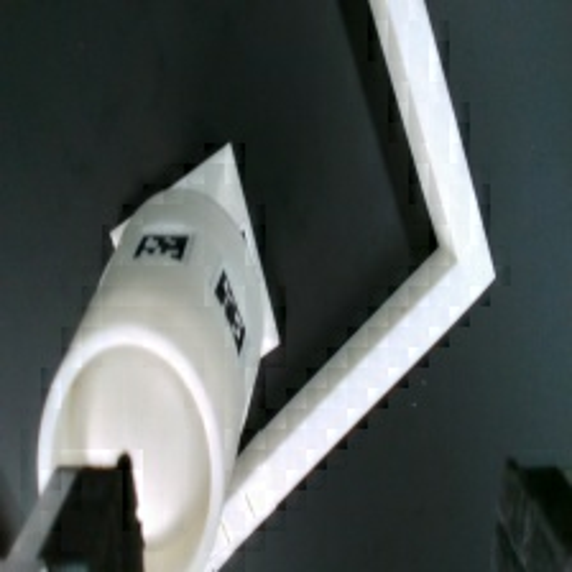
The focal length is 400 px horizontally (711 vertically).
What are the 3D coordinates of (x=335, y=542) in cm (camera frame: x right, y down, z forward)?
(3.6, 11.7, 32.0)

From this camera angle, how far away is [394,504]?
0.32 m

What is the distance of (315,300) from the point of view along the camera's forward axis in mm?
294

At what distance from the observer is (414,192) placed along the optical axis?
0.949ft

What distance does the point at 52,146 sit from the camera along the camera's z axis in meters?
0.27

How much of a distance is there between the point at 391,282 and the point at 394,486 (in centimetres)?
9.3

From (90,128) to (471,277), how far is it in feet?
0.85

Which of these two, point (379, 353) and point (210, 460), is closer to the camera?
point (210, 460)

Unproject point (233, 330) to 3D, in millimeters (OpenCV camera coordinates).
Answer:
(-25, 12, 177)

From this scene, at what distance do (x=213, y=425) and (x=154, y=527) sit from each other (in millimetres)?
39

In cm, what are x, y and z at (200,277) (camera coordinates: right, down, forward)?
(-3.7, -0.1, 16.7)

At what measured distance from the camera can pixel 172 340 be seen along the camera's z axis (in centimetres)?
13.3

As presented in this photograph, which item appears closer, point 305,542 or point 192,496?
point 192,496

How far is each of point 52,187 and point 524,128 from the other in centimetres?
32.9

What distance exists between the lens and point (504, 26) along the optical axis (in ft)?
0.92

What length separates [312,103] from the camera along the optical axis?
27.7cm

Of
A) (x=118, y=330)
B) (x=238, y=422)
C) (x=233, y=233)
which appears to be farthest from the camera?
(x=233, y=233)

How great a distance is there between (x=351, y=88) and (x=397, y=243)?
0.07 metres

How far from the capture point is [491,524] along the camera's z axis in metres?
0.33

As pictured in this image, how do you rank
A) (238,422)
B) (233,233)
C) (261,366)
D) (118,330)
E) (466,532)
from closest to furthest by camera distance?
(118,330) → (238,422) → (233,233) → (261,366) → (466,532)

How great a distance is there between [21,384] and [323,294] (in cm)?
21.7

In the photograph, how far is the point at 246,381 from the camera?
7.56 inches

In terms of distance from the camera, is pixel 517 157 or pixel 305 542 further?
pixel 305 542
